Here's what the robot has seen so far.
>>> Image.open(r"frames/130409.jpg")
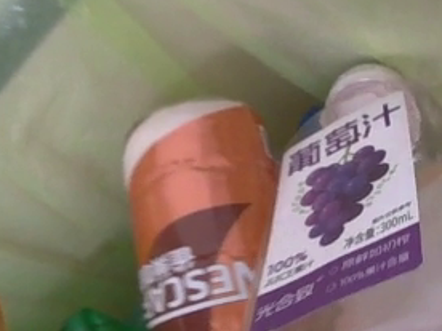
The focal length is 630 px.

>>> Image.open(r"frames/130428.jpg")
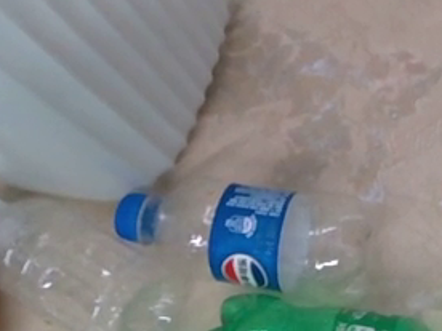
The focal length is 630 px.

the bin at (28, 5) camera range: 271 millimeters.
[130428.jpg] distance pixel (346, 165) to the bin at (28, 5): 219 millimeters.
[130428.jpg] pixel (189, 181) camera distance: 439 millimeters.
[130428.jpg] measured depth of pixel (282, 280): 348 millimeters.
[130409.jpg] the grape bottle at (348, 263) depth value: 167 millimeters.
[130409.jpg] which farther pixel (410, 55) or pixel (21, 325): Pixel (21, 325).
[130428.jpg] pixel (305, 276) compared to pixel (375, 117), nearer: Pixel (305, 276).
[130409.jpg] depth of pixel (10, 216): 247 millimeters.
